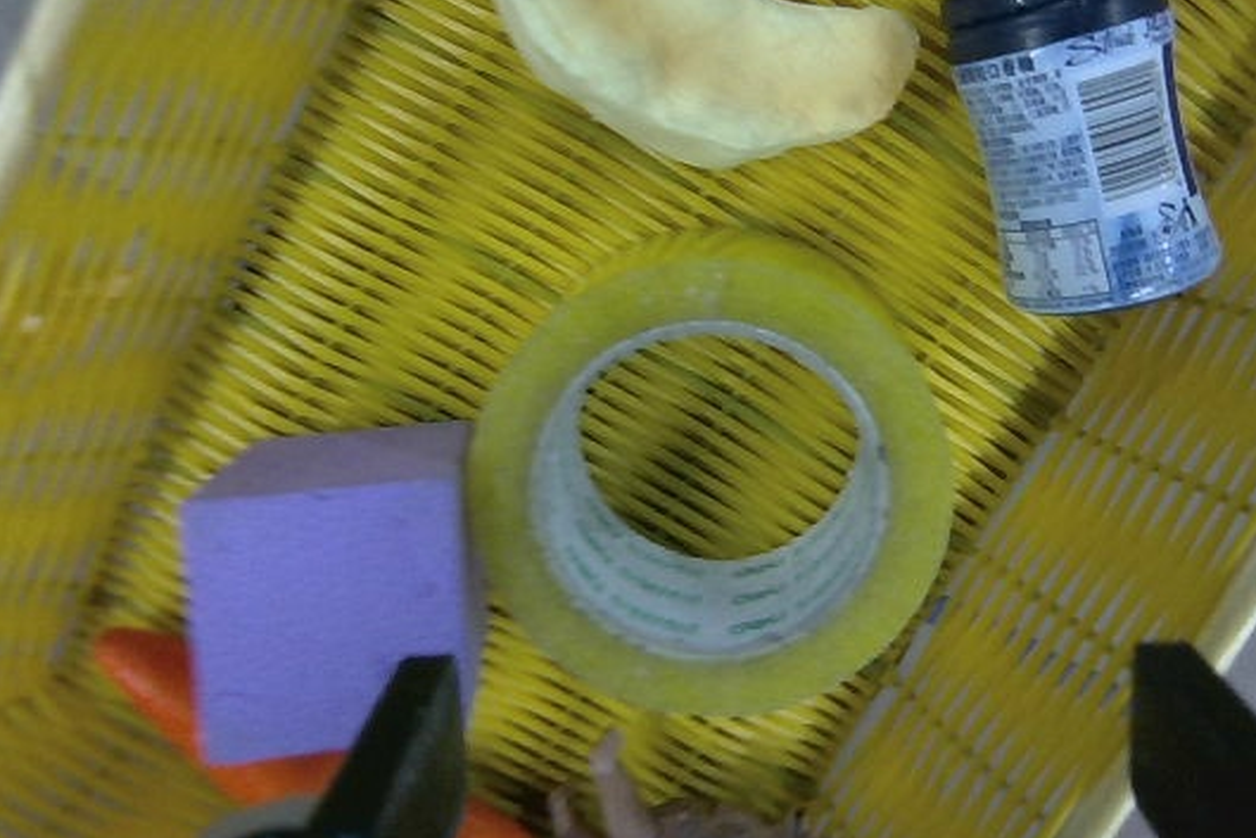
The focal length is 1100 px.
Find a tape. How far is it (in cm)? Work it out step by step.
Position in the image: (668, 630)
Endpoints: (572, 296), (854, 672)
Apparent size = √((854 − 572)² + (672 − 296)²) = 470 px
Actual size ≈ 11.0 cm
Distance from the camera = focal length × actual size ÷ apparent size = 1100 × 11.0 ÷ 470 = 25.7 cm
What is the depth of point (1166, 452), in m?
0.27
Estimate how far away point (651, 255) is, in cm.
25.4
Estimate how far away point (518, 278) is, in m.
0.29
